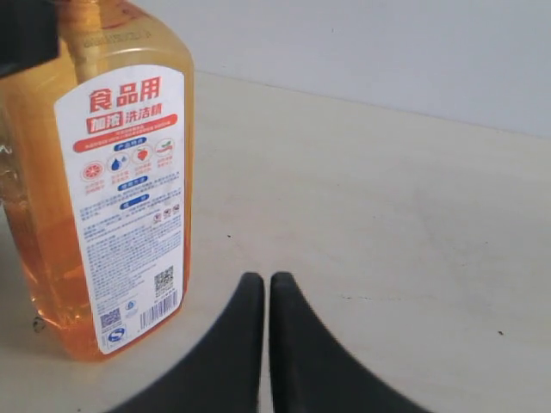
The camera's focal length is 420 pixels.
How far away does the spot at 180,292 sit from the point where this was shot in inches? Round it.
roughly 11 inches

How far away does the spot at 305,351 sit from the point where this was shot in inches? Round it.
roughly 3 inches

How far away does the spot at 398,47 sit from the point where this was shot in inches? Round it.
roughly 24 inches

How far away does the label near 130,199 sit from the point where this was shot in inches? Round it.
roughly 8 inches

